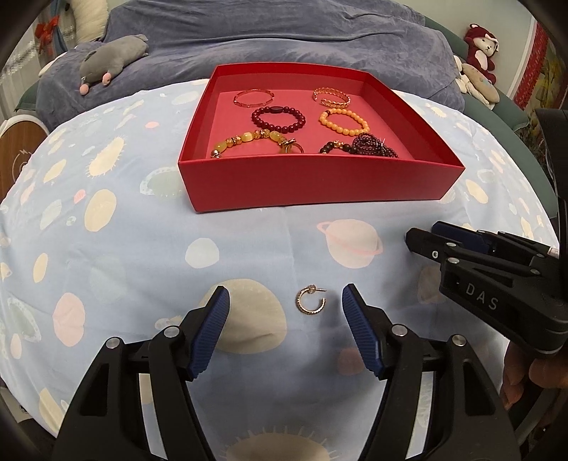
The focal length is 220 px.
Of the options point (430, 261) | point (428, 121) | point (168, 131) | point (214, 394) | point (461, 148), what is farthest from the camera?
point (428, 121)

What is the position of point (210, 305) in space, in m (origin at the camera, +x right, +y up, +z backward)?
(-0.035, -0.035, -0.095)

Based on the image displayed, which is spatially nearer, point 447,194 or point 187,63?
point 447,194

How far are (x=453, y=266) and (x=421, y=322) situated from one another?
62 millimetres

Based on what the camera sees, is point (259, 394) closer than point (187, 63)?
Yes

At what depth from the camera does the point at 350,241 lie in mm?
155

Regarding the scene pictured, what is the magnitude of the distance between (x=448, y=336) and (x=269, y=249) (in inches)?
6.05

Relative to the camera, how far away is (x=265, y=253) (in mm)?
145

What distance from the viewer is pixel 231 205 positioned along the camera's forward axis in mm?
156

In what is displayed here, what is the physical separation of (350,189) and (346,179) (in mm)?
13

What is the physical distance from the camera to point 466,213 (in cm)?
18.5

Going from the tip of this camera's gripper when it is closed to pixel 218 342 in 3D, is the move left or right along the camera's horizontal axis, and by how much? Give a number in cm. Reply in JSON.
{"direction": "left", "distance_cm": 3.8}

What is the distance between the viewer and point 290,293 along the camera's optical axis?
5.19 inches

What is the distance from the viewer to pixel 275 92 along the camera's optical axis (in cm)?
28.4

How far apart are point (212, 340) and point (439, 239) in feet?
0.496

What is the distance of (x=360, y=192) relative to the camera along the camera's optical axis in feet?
0.534

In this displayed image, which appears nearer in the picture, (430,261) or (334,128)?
(430,261)

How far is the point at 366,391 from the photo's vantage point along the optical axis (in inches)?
3.90

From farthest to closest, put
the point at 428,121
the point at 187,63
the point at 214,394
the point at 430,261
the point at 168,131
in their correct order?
1. the point at 187,63
2. the point at 428,121
3. the point at 168,131
4. the point at 430,261
5. the point at 214,394

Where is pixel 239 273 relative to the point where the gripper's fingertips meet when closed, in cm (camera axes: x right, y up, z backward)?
(-2.8, 0.7, -0.5)

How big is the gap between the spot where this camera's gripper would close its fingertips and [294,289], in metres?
0.007

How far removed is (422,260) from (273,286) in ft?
0.396

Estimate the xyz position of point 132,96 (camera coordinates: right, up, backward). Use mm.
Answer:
(-306, 270, -297)

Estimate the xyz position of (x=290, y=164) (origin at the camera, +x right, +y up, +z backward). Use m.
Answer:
(0.004, 0.041, -0.131)

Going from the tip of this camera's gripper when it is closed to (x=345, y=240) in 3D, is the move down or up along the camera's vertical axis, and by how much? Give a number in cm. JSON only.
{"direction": "up", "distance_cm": 2.7}

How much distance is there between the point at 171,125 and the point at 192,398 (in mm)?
280

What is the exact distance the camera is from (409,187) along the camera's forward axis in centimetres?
16.5
